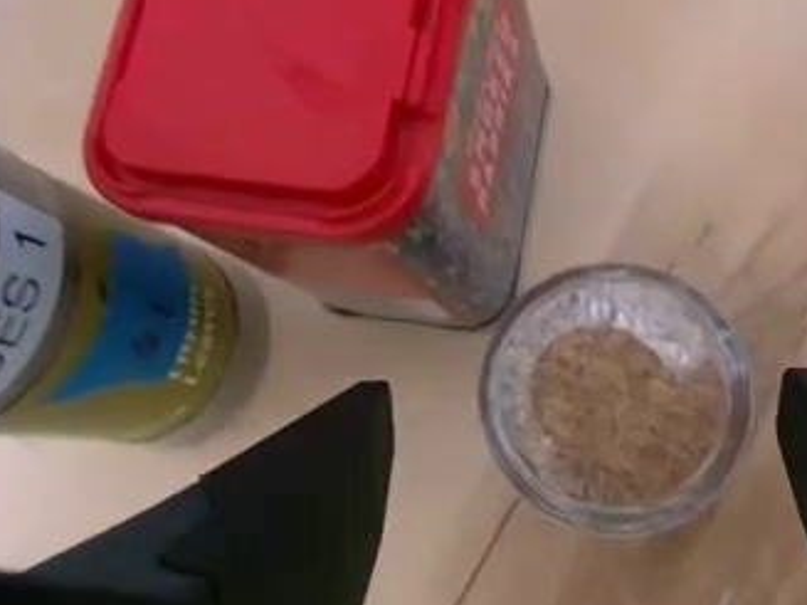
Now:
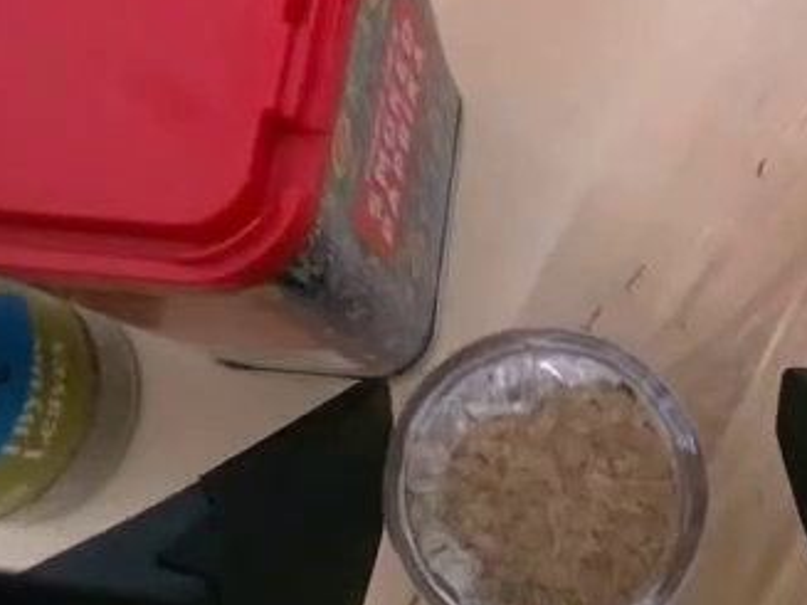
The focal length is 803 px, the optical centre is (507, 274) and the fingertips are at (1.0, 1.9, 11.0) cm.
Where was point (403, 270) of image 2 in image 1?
[493, 233]
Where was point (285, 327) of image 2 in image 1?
[398, 277]
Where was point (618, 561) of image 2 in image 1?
[670, 453]
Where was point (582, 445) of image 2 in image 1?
[647, 359]
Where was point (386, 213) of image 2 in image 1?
[482, 184]
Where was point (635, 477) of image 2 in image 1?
[690, 388]
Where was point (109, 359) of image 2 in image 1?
[245, 305]
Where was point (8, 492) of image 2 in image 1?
[172, 411]
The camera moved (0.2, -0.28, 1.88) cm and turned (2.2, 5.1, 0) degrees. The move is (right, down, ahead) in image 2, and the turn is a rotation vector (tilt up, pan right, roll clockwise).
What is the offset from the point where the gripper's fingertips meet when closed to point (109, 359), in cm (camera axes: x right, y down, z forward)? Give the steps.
Match in image 1: (245, 305)
Lens distortion: small
Without the rotation = (245, 305) rotated by (-2.2, -5.1, 0) degrees = (163, 338)
Parallax in x = 163 - 109 = 54 px
Pixels from centre = 163 - 507 = -344 px
Depth = (focal length * move right - pixels from centre * move ahead) / parallax = (803 * 0.2 - (-344) * 1.88) / 54 = (160.6 - (-646.72)) / 54 = 807.32 / 54 = 15.0 cm
Right of the camera = (x - centre x) * depth / focal length = (109 - 507) * 15.0 / 803 = -7.4 cm
Down from the camera = (y - centre y) * depth / focal length = (359 - 274) * 15.0 / 803 = 1.6 cm
From the fingertips = (right, down, depth) - fingertips = (-7.4, 1.6, 15.0) - (1.0, 1.9, 11.0) = (-8.4, -0.3, 4.0) cm
Between the fingers? no
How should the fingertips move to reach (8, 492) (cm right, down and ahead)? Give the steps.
Match in image 1: (172, 411)
Lens distortion: small
Without the rotation = (172, 411) rotated by (-2.2, -5.1, 0) degrees = (82, 450)
Parallax in x = 82 - 8 = 74 px
Pixels from centre = 82 - 507 = -425 px
Depth = (focal length * move right - pixels from centre * move ahead) / parallax = (803 * 0.2 - (-425) * 1.88) / 74 = (160.6 - (-799)) / 74 = 959.6 / 74 = 13.0 cm
Right of the camera = (x - centre x) * depth / focal length = (8 - 507) * 13.0 / 803 = -8.1 cm
Down from the camera = (y - centre y) * depth / focal length = (492 - 274) * 13.0 / 803 = 3.5 cm
From the fingertips = (right, down, depth) - fingertips = (-8.1, 3.5, 13.0) - (1.0, 1.9, 11.0) = (-9.1, 1.6, 2.0) cm
Between the fingers? no
